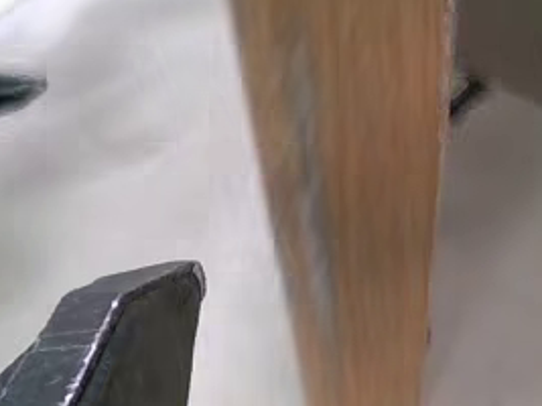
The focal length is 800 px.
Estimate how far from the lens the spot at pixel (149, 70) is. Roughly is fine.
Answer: about 32 cm
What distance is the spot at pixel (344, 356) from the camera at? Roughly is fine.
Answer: about 17 cm
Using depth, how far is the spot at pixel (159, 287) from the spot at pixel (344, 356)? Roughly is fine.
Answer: about 9 cm
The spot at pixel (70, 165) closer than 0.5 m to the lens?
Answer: yes
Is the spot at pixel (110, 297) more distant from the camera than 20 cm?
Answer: no
